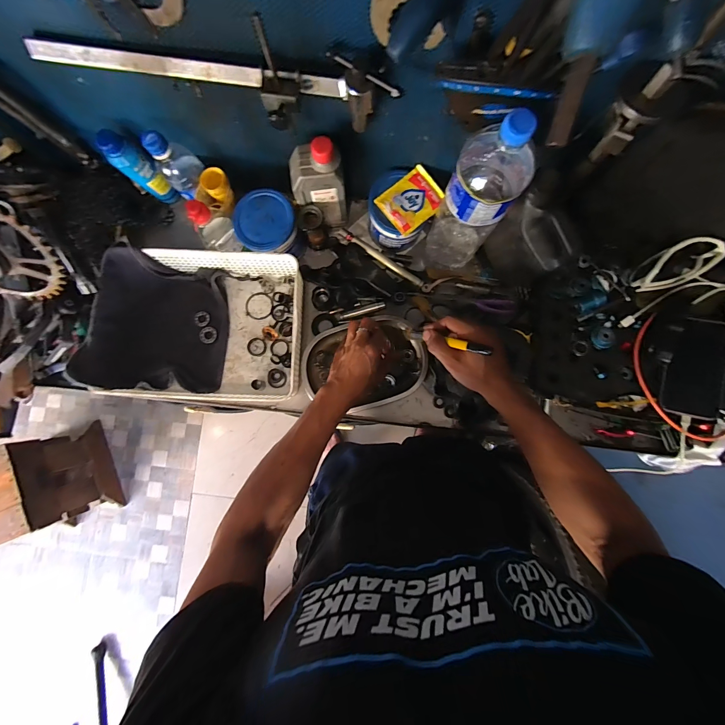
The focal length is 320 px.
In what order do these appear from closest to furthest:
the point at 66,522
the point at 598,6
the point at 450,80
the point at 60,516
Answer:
1. the point at 598,6
2. the point at 450,80
3. the point at 60,516
4. the point at 66,522

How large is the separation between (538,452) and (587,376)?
0.203 meters

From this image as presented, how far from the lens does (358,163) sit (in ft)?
1.753

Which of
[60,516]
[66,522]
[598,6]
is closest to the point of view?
[598,6]

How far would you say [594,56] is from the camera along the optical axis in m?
0.149

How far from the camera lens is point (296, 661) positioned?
0.206m

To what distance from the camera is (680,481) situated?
0.700 meters

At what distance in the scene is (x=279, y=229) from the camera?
21.21 inches

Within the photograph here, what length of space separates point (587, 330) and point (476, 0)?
45.8cm

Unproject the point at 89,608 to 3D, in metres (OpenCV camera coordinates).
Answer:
(-1.134, 1.019, 1.342)

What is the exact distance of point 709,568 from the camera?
61.7 cm

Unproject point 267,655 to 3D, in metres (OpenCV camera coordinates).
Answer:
(-0.064, 0.199, 0.220)

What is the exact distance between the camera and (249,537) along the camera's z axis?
1.176ft

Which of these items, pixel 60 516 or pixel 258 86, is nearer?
pixel 258 86

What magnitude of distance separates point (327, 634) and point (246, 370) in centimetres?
46.1

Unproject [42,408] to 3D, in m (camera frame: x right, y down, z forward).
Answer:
(-1.434, 0.206, 1.448)

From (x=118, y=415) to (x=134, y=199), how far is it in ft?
3.910

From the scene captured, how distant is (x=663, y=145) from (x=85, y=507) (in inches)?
71.84

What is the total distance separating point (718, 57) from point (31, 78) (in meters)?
0.828

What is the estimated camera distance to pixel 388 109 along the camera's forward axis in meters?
0.434

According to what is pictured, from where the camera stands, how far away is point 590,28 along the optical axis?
0.145 metres

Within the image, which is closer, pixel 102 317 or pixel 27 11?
pixel 27 11

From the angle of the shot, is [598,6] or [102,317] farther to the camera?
[102,317]
